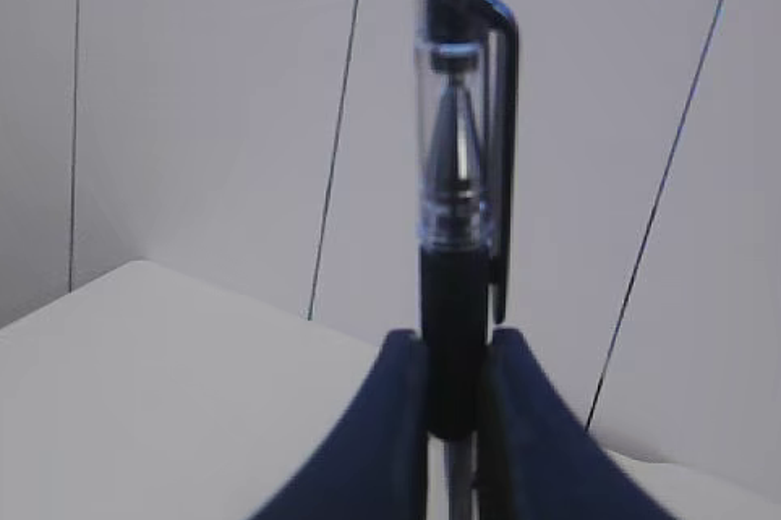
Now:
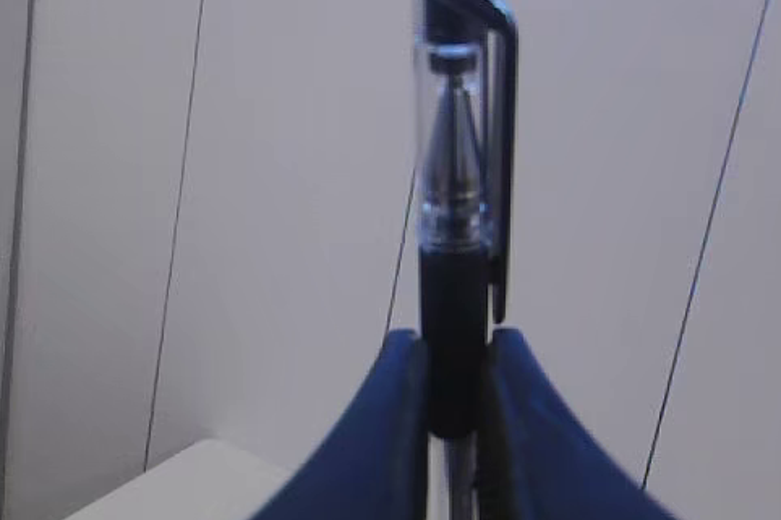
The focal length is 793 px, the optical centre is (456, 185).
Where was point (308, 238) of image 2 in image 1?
[241, 25]
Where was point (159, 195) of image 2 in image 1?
out of view
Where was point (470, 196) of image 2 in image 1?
moved
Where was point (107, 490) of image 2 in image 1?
[30, 317]
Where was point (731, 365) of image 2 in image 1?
[744, 164]
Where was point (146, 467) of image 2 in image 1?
[71, 286]
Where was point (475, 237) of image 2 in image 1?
moved
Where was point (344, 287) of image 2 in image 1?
[287, 84]
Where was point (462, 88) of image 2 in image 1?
moved
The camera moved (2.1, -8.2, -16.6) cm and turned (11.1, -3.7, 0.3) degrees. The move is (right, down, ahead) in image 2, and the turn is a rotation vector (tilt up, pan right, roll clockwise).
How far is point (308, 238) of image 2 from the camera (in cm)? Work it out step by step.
Same point in image 1: (241, 25)
Lens distortion: small
Corrected for the turn = (241, 25) rotated by (-11.1, 3.7, -0.3) degrees = (298, 183)
Parallax in y = 183 - 238 = -55 px
Pixels from centre = 183 - 185 = -2 px
Depth = (focal length · move down - pixels from centre · move ahead) / parallax = (793 · (-8.2) - (-2) · (-16.6)) / (-55) = (-6502.6 - 33.2) / (-55) = -6535.8 / (-55) = 118.8 cm
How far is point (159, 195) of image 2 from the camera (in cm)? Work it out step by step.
Same point in image 1: out of view, so can't triangulate
Estimated depth ≈ 130.9 cm
